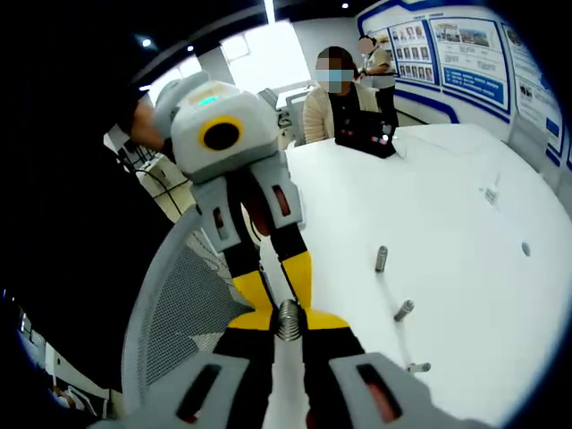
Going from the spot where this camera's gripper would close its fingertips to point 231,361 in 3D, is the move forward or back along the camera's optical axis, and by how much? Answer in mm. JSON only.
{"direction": "back", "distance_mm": 74}

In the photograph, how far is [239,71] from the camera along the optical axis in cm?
309.9

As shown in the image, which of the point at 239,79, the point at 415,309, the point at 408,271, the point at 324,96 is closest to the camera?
the point at 415,309

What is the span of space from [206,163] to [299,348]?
25.7 cm

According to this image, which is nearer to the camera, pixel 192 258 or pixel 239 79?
pixel 192 258

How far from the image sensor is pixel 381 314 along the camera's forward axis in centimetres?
22.5

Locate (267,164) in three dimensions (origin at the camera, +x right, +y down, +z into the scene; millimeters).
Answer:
(-17, -45, 143)

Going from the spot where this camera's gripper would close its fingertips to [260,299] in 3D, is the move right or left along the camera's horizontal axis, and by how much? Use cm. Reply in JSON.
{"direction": "left", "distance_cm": 2.4}

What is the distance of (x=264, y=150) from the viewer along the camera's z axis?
0.430ft

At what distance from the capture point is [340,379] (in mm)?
46

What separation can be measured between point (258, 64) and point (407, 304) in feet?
15.162

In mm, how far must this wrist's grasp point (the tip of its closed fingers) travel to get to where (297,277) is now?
24

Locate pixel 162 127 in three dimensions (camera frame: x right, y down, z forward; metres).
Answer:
(-0.090, -0.067, 0.099)

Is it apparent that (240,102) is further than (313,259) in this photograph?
No

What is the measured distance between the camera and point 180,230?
27.5 cm

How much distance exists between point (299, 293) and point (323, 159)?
1.760 ft

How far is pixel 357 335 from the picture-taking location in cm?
21.5

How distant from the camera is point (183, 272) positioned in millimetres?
264

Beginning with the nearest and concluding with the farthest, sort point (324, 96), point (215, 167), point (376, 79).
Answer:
point (215, 167), point (324, 96), point (376, 79)

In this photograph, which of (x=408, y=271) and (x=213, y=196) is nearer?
(x=213, y=196)

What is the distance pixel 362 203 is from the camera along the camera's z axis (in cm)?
39.5

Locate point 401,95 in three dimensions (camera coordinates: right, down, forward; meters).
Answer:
(2.070, -2.326, 2.411)

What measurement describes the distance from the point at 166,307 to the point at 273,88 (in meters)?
4.493

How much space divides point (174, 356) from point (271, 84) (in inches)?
179.55

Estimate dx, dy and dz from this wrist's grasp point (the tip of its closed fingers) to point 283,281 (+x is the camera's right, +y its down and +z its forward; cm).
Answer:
(-1.3, 4.3, 19.0)

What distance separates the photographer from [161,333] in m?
0.190

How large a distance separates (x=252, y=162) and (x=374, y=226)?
0.284 meters
